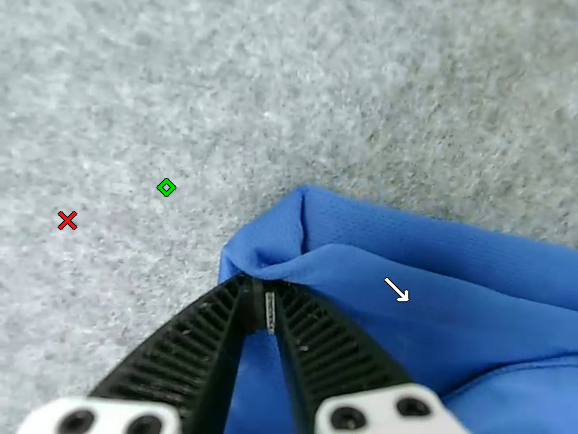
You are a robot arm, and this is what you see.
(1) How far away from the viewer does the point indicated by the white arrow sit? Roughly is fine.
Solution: 11 cm
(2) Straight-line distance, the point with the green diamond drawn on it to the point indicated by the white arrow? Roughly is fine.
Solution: 7 cm
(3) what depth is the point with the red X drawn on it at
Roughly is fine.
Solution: 11 cm
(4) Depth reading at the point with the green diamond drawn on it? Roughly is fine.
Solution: 11 cm
